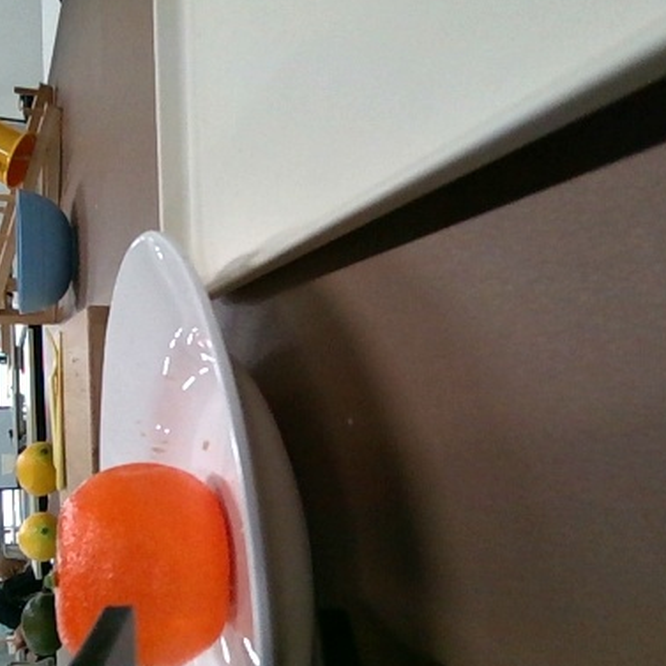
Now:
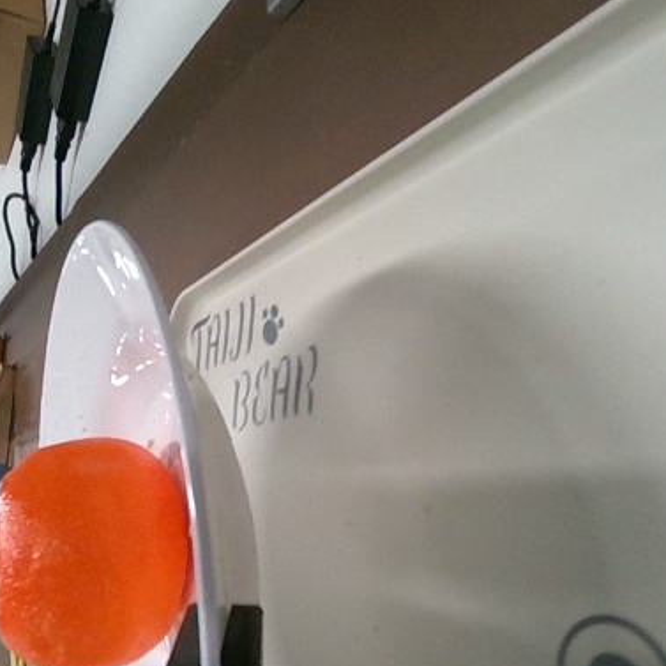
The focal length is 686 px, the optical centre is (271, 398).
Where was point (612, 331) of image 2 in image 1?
out of view
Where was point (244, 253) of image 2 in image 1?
out of view
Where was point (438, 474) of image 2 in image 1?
out of view
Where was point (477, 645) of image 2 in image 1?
out of view
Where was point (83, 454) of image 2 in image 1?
moved
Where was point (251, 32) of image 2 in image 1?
out of view
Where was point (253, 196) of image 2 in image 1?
out of view
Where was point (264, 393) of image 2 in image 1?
out of view
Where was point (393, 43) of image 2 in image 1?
out of view
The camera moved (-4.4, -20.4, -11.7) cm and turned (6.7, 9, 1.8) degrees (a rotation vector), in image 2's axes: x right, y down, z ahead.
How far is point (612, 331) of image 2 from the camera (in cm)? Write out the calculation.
In image 1: out of view, so can't triangulate
Depth ≈ 18.2 cm
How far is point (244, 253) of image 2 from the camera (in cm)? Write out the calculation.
In image 1: out of view, so can't triangulate
Depth ≈ 34.7 cm
